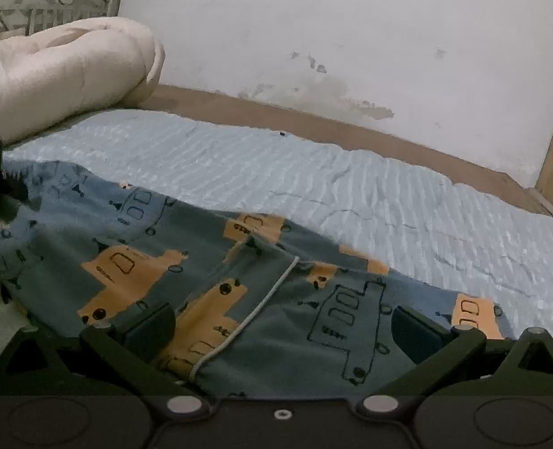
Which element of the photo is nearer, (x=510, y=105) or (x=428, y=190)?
(x=428, y=190)

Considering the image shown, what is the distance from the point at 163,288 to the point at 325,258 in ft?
0.40

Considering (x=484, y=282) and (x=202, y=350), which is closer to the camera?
(x=202, y=350)

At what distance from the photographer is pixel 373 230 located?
13.49 inches

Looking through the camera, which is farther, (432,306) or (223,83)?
(223,83)

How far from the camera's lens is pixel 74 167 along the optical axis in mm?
273

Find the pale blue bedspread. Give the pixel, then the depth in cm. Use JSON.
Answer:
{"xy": [436, 210], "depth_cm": 41.3}

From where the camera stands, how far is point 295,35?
1.26 meters

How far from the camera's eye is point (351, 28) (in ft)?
3.89

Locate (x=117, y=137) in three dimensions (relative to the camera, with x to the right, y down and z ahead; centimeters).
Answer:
(-26.2, -14.4, 49.6)

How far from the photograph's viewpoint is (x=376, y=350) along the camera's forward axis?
0.17 meters

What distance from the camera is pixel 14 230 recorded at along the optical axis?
0.18 meters

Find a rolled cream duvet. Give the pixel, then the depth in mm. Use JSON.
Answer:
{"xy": [37, 71], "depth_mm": 412}

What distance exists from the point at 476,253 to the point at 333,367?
0.26 metres

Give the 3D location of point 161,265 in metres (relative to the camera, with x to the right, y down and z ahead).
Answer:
(-0.073, 0.026, 0.205)

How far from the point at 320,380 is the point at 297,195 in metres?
0.27

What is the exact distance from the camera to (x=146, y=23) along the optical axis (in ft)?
4.64

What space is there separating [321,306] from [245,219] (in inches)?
4.58

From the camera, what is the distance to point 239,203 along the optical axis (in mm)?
345
